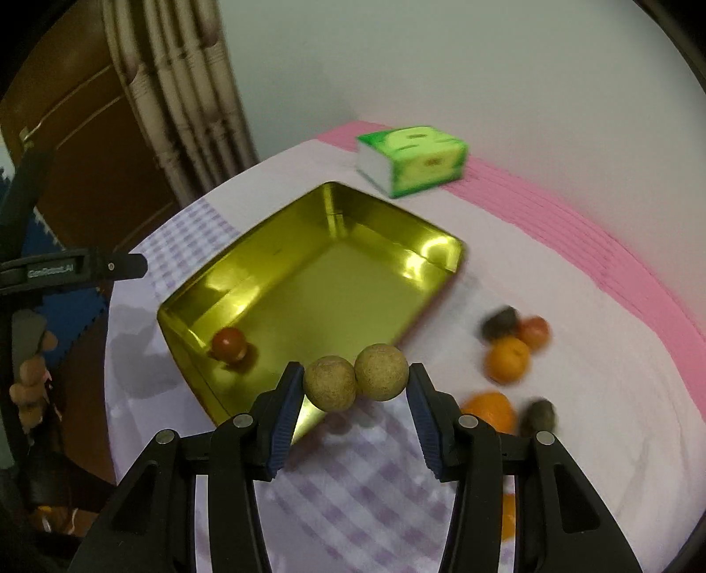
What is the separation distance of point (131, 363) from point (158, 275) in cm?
12.9

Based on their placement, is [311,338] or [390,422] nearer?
[390,422]

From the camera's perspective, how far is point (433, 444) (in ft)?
0.24

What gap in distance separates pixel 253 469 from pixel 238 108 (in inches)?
48.63

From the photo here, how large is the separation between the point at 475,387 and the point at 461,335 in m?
0.05

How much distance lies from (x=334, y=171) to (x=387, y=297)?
25.3cm

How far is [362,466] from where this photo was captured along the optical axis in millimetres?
167

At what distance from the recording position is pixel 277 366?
0.707 feet

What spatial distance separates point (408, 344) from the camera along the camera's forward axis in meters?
0.22

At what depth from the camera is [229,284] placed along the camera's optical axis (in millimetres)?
252

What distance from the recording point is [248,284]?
265mm

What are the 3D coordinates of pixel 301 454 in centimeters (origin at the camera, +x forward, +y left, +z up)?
(17.4, 3.9, -11.2)

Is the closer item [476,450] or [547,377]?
[476,450]

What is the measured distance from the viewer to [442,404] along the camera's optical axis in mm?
83

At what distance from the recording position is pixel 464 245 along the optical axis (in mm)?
211

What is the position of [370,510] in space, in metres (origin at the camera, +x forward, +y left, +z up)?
(0.147, -0.011, -0.144)

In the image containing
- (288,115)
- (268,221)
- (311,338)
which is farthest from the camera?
(288,115)

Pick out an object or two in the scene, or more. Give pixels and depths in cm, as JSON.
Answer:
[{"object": "green tissue pack", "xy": [413, 161], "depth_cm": 29.9}]
